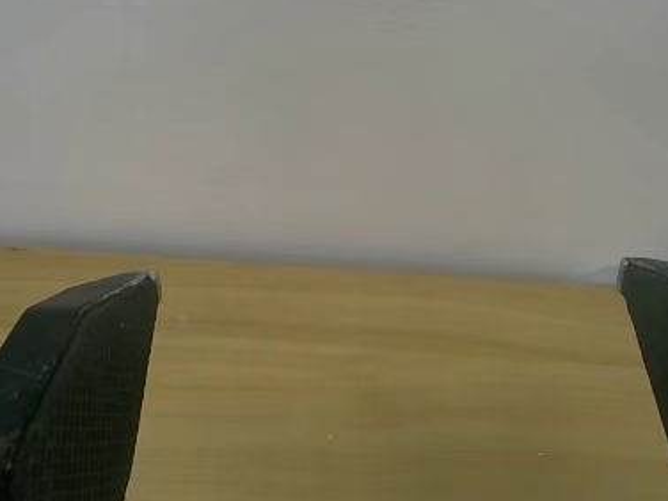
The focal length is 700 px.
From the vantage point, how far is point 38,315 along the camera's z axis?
7.7 cm

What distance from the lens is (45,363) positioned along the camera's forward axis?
6.9 centimetres

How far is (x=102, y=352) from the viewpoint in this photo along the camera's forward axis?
3.09 inches

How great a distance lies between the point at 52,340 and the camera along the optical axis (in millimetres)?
72

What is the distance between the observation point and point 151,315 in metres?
0.098

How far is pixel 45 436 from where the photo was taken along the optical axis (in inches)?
2.54

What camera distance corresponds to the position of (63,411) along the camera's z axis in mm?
68
